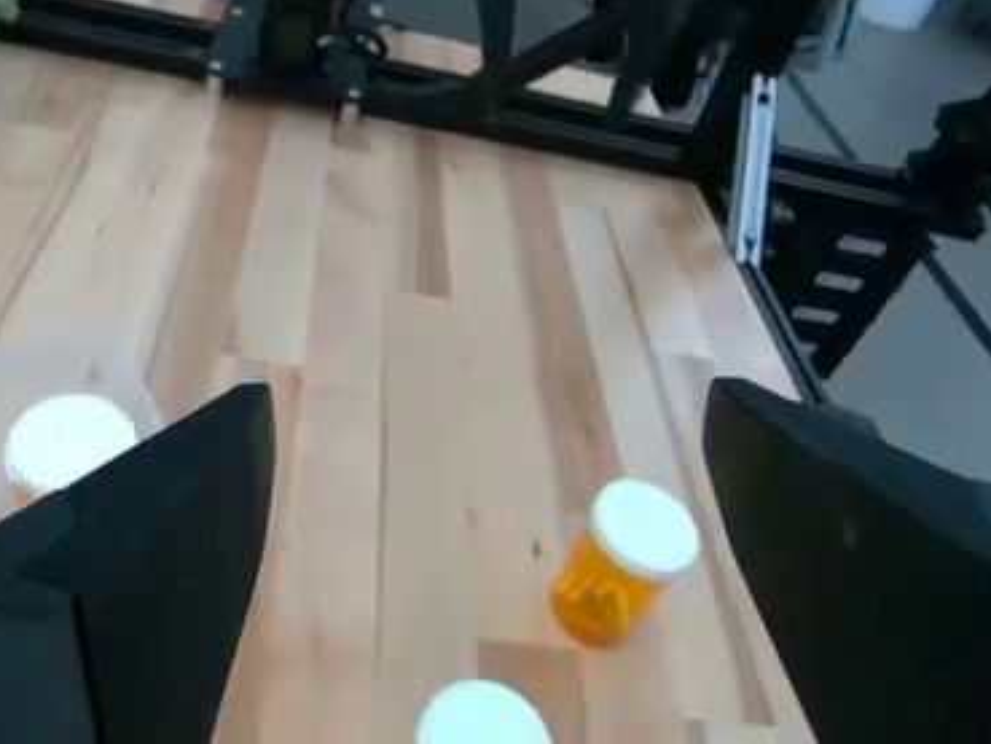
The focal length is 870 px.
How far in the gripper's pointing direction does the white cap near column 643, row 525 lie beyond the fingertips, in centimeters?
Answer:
The white cap near column 643, row 525 is 20.5 cm ahead.
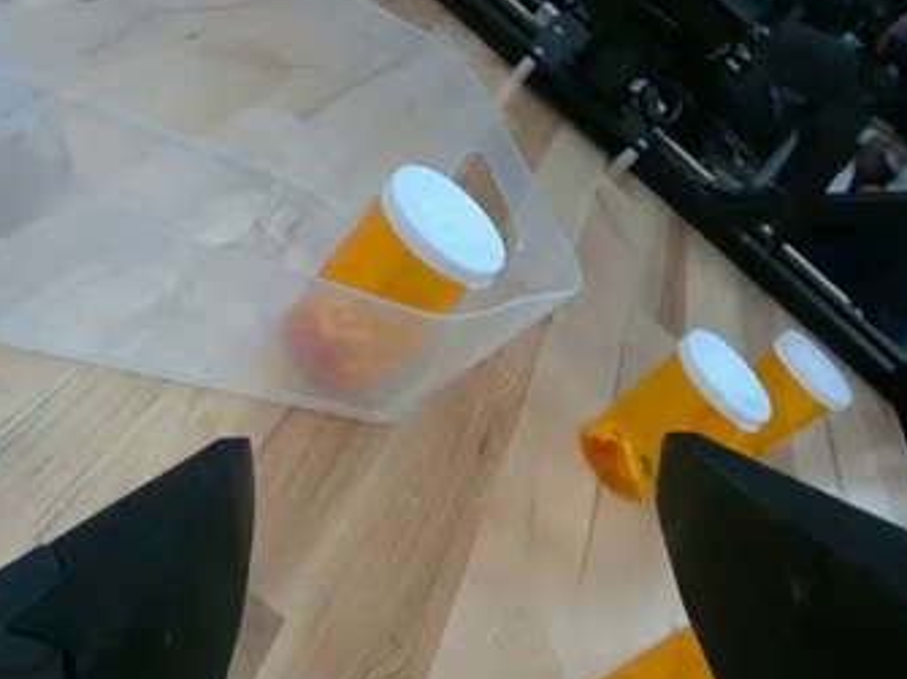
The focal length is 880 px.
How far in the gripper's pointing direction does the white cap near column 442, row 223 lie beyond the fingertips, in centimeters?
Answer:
The white cap near column 442, row 223 is 17.1 cm ahead.
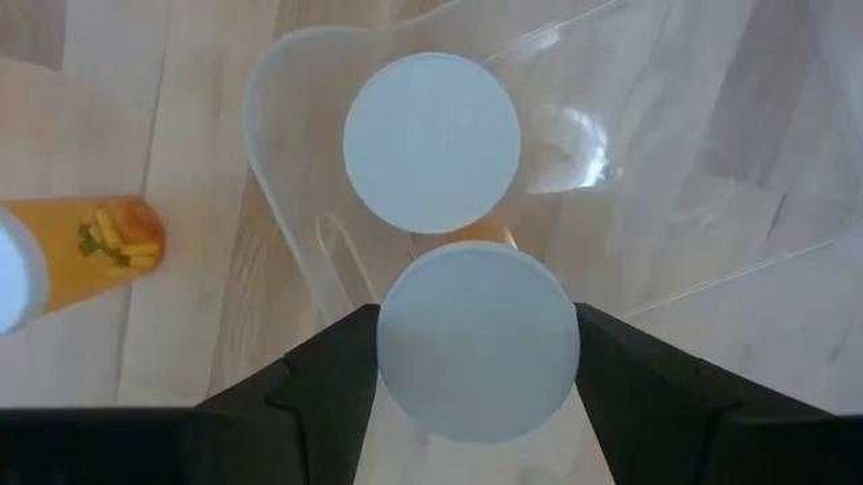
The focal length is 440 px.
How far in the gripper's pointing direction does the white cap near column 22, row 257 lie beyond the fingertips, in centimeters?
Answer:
The white cap near column 22, row 257 is 2.5 cm ahead.
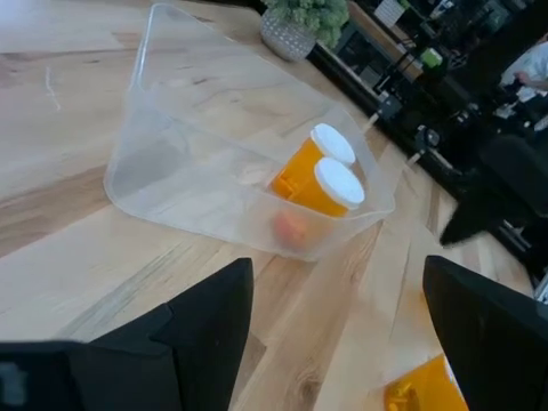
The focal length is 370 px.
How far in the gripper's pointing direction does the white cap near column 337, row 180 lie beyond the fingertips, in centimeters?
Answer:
The white cap near column 337, row 180 is 16.9 cm ahead.
